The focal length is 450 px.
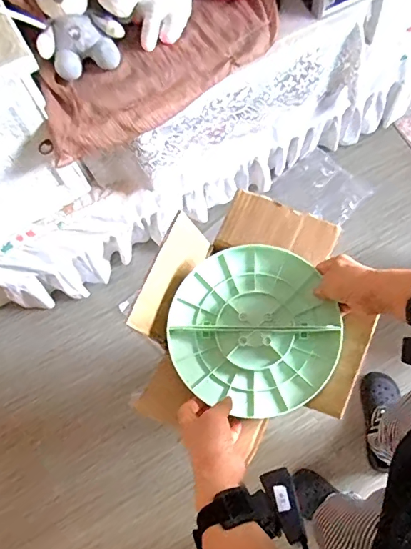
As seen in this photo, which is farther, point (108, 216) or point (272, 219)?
point (108, 216)

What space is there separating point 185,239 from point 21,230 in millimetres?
683

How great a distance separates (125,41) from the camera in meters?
1.01

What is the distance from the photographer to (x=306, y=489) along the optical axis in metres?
1.13

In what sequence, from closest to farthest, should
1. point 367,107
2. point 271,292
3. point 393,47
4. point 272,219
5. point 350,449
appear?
point 271,292 < point 272,219 < point 350,449 < point 393,47 < point 367,107

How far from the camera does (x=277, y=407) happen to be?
0.56m

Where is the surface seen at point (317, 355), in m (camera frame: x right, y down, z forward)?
(0.147, 0.107, 0.580)

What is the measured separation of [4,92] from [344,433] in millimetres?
1122

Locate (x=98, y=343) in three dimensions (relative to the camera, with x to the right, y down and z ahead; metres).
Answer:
(-0.340, 0.224, 1.492)

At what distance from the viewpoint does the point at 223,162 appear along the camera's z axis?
1.34 m

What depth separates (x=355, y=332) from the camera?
1.919ft

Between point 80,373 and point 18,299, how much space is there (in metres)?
0.31

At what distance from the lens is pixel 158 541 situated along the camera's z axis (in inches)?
54.33

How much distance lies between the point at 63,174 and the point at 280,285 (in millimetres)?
723

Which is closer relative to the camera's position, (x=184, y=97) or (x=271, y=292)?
(x=271, y=292)

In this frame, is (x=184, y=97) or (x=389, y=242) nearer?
(x=184, y=97)

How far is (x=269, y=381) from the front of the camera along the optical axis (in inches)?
23.11

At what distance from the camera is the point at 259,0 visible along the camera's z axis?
104.1 cm

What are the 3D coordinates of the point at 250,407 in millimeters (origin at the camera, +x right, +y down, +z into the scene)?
(58, 170, 566)

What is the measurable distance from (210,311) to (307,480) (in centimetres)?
76.5

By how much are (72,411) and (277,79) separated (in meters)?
1.15

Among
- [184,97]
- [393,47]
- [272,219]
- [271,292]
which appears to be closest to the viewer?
[271,292]

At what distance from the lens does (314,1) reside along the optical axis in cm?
105.1
